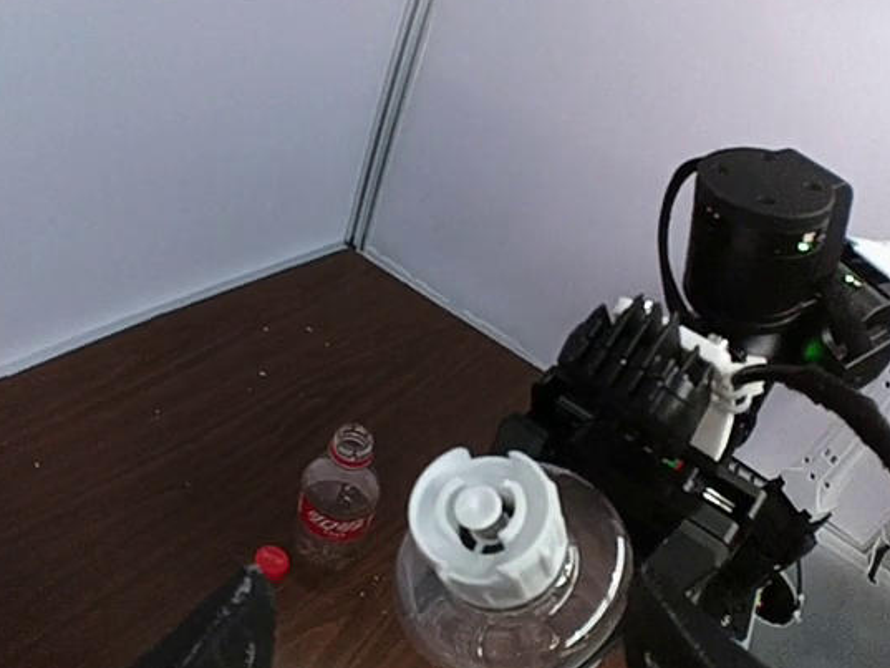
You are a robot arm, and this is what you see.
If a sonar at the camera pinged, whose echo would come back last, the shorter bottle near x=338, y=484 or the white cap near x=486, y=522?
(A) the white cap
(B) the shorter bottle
B
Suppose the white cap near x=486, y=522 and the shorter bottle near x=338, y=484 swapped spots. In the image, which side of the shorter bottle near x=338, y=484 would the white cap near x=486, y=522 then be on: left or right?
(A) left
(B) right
A
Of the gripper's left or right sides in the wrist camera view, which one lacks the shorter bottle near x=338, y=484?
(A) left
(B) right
B
